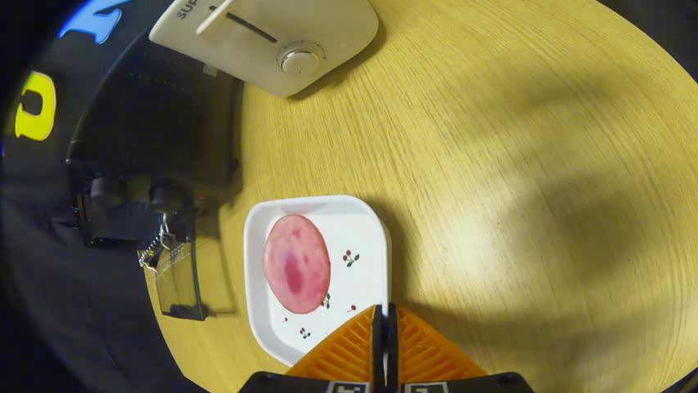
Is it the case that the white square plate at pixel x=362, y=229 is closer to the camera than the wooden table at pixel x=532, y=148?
no
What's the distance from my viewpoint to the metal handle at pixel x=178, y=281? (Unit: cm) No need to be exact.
It's 38 centimetres away.
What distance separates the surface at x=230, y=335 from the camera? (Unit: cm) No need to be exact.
That's 27 centimetres.
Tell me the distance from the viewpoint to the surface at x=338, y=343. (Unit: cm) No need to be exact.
Depth: 10 centimetres.
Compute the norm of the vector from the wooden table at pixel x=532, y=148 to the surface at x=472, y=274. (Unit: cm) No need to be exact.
Around 8 centimetres, point to point.
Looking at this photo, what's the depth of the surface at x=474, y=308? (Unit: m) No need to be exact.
It's roughly 0.11 metres from the lens.
